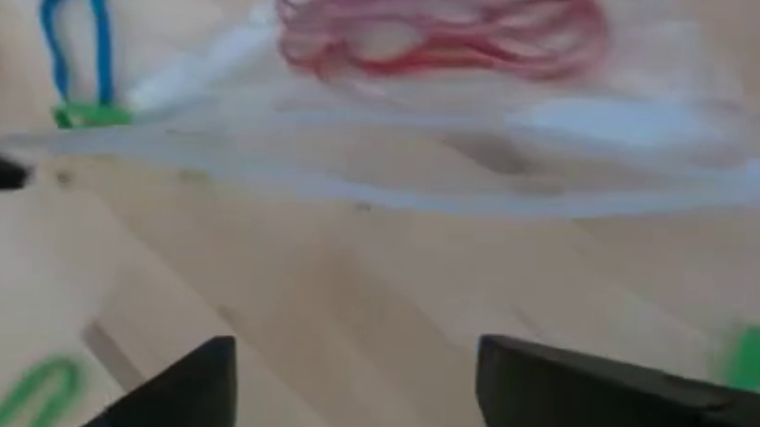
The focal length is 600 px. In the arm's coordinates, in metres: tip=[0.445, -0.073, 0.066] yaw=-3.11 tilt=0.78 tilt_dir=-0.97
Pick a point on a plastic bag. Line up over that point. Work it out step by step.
Plastic bag: at (628, 138)
Spot straight below the gripper: (454, 383)
Gap right in the image: about 0.052 m
Gap up in the image: about 0.063 m
Image right, in the arm's axes = (cos(yaw), sin(yaw)) = (cos(-3.11), sin(-3.11)) = (-1.000, -0.032)
Image up, in the arm's axes = (-sin(yaw), cos(yaw)) = (0.032, -1.000)
Move = gap right * image right + gap up * image up = 0.052 * (-1.000, -0.032) + 0.063 * (0.032, -1.000) = (-0.050, -0.065) m
New position = tip + move = (0.445, -0.073) + (-0.050, -0.065) = (0.395, -0.138) m
Distance to move = sqrt((-0.050)^2 + (-0.065)^2) = 0.082 m
Lined up before the move (within 0.02 m)? 0.082 >= 0.02, so no
